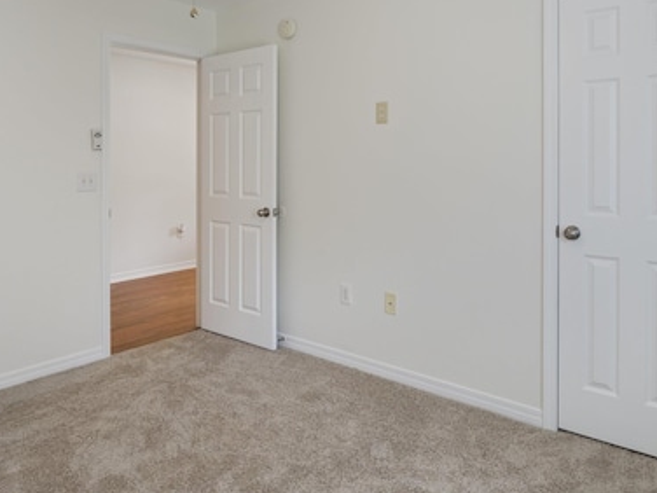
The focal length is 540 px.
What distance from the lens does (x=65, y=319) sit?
131 inches

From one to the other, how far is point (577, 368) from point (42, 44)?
3322 millimetres

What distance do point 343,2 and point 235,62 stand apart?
90 centimetres

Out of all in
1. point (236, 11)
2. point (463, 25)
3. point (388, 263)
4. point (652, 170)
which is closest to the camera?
point (652, 170)

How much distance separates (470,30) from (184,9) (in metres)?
2.13

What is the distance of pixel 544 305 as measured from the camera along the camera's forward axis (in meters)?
2.55

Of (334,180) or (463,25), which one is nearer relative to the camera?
(463,25)

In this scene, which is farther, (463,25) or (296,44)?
(296,44)

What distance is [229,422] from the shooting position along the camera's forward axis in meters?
2.67

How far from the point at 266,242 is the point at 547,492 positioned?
2137 mm

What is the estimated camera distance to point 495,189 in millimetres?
2644

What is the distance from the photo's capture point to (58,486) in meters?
2.16

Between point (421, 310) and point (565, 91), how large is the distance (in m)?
1.35

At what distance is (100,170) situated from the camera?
11.1 feet

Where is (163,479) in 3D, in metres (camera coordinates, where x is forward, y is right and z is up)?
(2.21, -0.65, -0.90)

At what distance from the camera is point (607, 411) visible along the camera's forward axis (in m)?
2.44

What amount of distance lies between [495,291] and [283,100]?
1.84 meters

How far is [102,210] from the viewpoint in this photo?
3420 millimetres

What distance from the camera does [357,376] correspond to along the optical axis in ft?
10.6

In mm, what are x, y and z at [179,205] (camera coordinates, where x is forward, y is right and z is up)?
(6257, -1743, 498)

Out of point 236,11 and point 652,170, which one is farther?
point 236,11

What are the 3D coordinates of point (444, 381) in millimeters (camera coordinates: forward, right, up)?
(2961, 624, -714)

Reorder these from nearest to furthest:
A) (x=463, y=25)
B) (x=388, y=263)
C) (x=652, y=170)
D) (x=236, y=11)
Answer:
1. (x=652, y=170)
2. (x=463, y=25)
3. (x=388, y=263)
4. (x=236, y=11)
